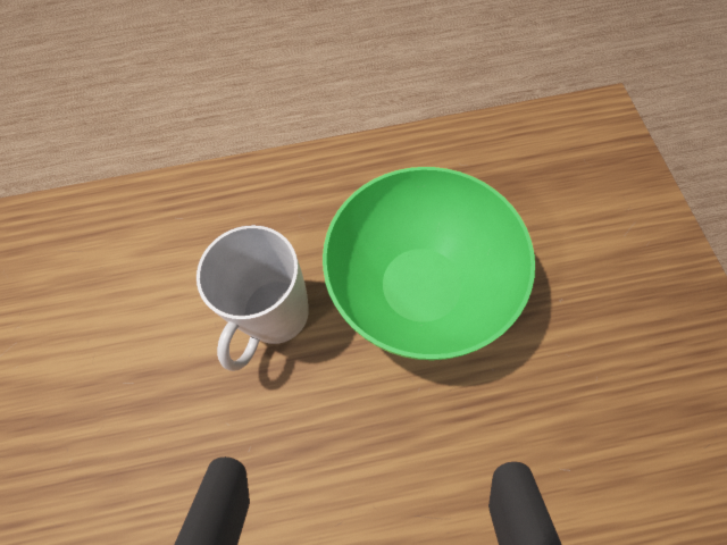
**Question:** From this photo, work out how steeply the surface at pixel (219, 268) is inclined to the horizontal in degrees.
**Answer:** 88 deg

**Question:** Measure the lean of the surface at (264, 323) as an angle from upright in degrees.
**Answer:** 2 deg

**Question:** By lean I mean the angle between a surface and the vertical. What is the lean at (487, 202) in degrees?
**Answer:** 16 deg

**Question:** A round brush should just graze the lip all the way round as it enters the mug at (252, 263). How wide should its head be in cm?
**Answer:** 8 centimeters

